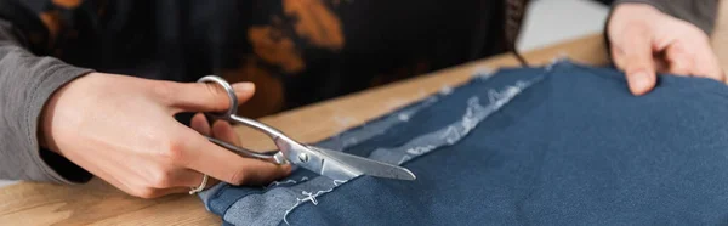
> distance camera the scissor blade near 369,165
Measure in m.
Approximately 0.838 m.
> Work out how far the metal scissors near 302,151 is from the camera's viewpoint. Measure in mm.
Approximately 841 mm.
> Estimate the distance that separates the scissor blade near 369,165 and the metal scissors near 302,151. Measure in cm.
Approximately 5.2 cm.
